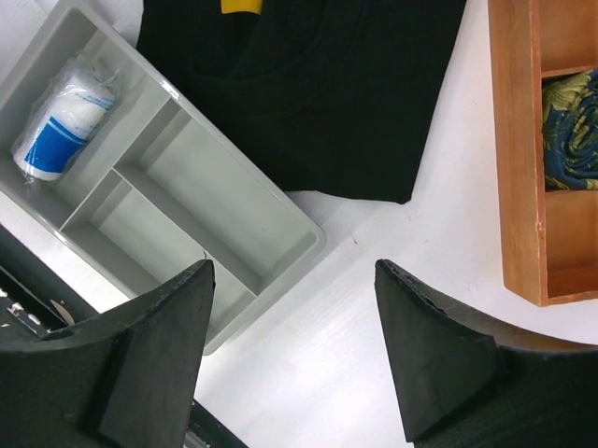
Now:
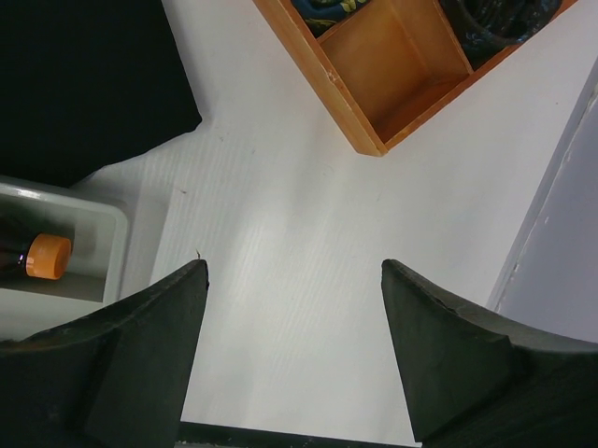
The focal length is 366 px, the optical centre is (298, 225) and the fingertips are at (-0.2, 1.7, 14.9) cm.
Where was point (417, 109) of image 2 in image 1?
[586, 285]
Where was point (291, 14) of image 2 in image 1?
[537, 166]
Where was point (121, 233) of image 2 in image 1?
[314, 251]
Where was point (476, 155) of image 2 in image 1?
out of view
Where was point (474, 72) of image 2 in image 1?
out of view
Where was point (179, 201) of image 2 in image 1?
[347, 247]
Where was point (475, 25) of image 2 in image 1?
out of view
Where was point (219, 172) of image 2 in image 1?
[391, 242]
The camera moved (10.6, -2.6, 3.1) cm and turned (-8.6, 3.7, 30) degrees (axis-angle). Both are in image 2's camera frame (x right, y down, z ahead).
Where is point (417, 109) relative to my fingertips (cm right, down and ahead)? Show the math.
Match in image 1: (586, 285)
Lens distortion: small
With the camera's turn undone = (586, 285) rotated by (8.6, -3.7, -30) degrees = (533, 90)
Parallax in x = 533 - 417 = 116 px
Pixels from centre = 533 - 298 = 235 px
Depth = (focal length * move right - pixels from centre * move ahead) / parallax = (366 * 10.6 - 235 * 3.1) / 116 = (3879.6 - 728.5) / 116 = 3151.1 / 116 = 27.2 cm
Right of the camera = (x - centre x) * depth / focal length = (417 - 298) * 27.2 / 366 = 8.8 cm
Down from the camera = (y - centre y) * depth / focal length = (109 - 225) * 27.2 / 366 = -8.6 cm
Offset = (right, down, depth) - fingertips = (8.8, -8.6, 27.2) - (-0.2, 1.7, 14.9) = (9.0, -10.3, 12.3) cm
Between the fingers? no
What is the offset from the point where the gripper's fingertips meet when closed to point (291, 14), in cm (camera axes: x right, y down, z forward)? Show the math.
Match in image 1: (537, 166)
Lens distortion: small
With the camera's turn undone = (537, 166) rotated by (8.6, -3.7, -30) degrees = (442, 3)
Parallax in x = 442 - 291 = 151 px
Pixels from centre = 442 - 298 = 144 px
Depth = (focal length * move right - pixels from centre * move ahead) / parallax = (366 * 10.6 - 144 * 3.1) / 151 = (3879.6 - 446.4) / 151 = 3433.2 / 151 = 22.7 cm
Right of the camera = (x - centre x) * depth / focal length = (291 - 298) * 22.7 / 366 = -0.4 cm
Down from the camera = (y - centre y) * depth / focal length = (14 - 225) * 22.7 / 366 = -13.1 cm
Offset = (right, down, depth) - fingertips = (-0.4, -13.1, 22.7) - (-0.2, 1.7, 14.9) = (-0.2, -14.8, 7.8) cm
Between the fingers? no
